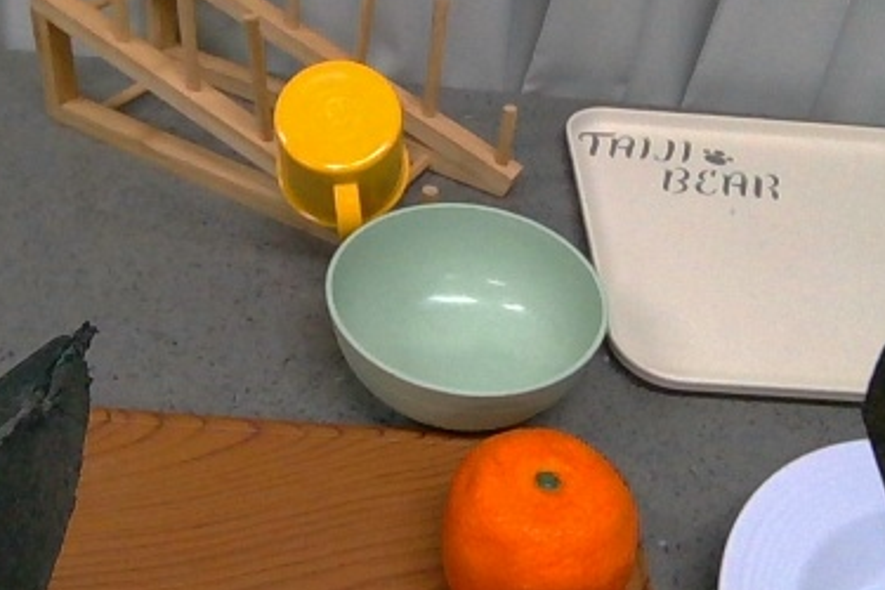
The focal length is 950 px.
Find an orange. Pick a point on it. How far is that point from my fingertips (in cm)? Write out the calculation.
Where the fingertips would meet: pixel (479, 374), depth ≈ 10.2 cm
Orange: pixel (539, 520), depth ≈ 33.1 cm
Ahead = object depth - fingertip depth = 33.1 - 10.2 = 22.9 cm
Right of the fingertips ≈ 4.4 cm
Down from the fingertips ≈ 9.3 cm
Total distance = √(ahead² + right² + down²) = √(22.9² + 4.4² + 9.3²) = 25.1 cm
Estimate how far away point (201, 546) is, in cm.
39.1
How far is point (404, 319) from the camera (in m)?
0.50
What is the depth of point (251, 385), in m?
0.48
